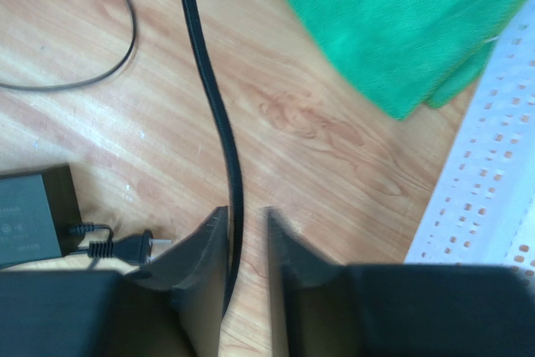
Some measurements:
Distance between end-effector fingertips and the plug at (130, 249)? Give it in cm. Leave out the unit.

11.3

